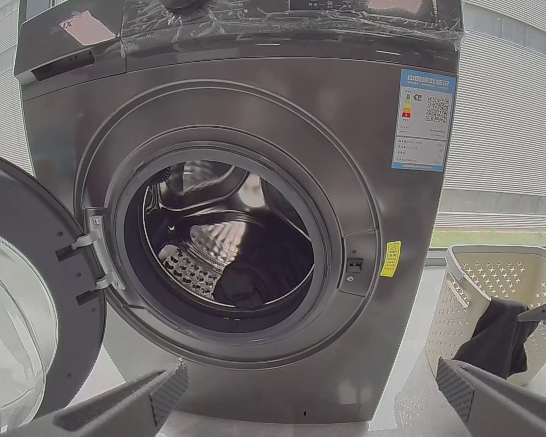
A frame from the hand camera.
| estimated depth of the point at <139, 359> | 48.8 cm |
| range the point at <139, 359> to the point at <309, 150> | 52.3 cm |
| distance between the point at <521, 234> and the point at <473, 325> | 113.3 cm |
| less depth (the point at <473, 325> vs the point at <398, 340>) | the point at <398, 340> |
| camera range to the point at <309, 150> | 29.7 cm |
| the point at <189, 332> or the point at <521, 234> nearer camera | the point at <189, 332> |
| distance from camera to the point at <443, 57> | 22.7 cm |
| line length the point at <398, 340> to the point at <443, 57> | 41.7 cm |
